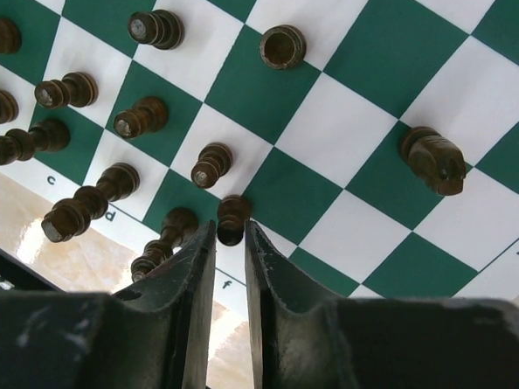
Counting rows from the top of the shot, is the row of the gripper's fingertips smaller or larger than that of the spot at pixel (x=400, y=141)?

Larger

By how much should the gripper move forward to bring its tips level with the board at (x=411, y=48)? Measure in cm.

4.1 cm

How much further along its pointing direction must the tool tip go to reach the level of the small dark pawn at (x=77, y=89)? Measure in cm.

4.7 cm

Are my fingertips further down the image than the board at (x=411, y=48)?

Yes

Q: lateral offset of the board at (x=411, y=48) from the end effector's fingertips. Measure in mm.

69 mm to the right

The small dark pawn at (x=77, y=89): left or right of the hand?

Left

